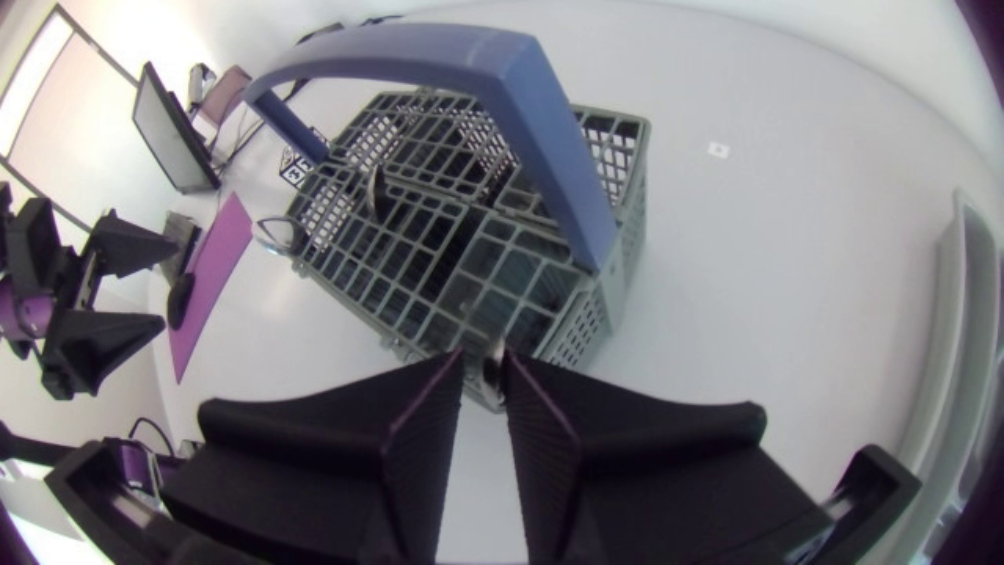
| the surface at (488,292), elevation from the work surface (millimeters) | 121 |
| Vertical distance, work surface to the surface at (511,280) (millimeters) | 118 |
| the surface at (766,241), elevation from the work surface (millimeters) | 0 |
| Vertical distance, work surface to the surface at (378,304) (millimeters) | 118 |
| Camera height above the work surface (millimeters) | 243 |
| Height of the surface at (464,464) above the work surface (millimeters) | 0 |
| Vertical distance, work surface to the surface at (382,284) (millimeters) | 118 |
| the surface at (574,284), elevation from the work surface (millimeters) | 119 |
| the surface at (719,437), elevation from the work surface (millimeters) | 187 |
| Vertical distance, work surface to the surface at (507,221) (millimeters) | 122 |
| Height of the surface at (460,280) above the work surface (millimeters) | 120 |
